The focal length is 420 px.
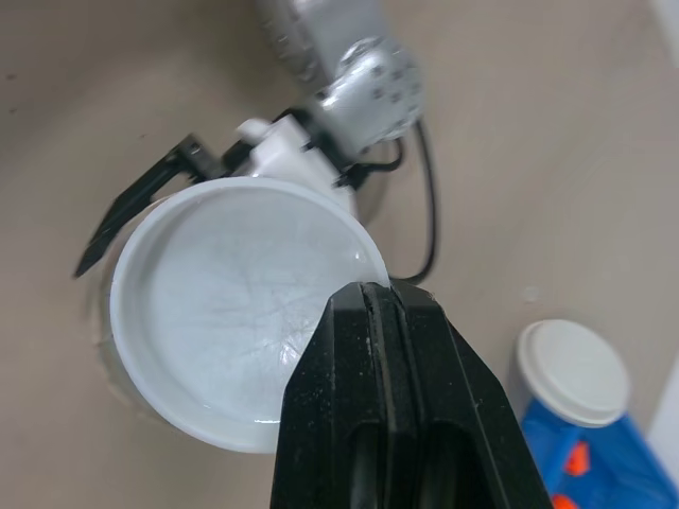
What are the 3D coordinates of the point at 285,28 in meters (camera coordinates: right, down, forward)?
(-0.027, -0.111, 0.201)

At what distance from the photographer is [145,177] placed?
0.19m

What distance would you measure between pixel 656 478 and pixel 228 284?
1.502ft

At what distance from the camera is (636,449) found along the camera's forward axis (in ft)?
1.19

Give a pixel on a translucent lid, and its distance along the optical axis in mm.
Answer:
(234, 318), 109 mm

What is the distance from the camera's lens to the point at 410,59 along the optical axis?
0.21 meters

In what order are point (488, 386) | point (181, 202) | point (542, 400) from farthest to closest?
point (542, 400)
point (181, 202)
point (488, 386)

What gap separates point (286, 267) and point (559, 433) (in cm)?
33.3

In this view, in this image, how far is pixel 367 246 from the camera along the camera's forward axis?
104mm

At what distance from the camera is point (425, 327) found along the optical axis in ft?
0.23

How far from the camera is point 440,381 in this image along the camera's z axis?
6.1 cm

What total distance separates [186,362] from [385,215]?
22.2cm

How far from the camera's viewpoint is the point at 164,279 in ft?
0.34

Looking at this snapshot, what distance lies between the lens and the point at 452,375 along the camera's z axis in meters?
0.06

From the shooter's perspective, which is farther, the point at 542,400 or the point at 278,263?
the point at 542,400

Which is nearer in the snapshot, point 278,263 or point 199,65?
point 278,263

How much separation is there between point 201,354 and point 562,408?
0.31 meters

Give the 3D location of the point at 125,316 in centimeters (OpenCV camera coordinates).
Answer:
(-5.1, 1.4, 9.7)
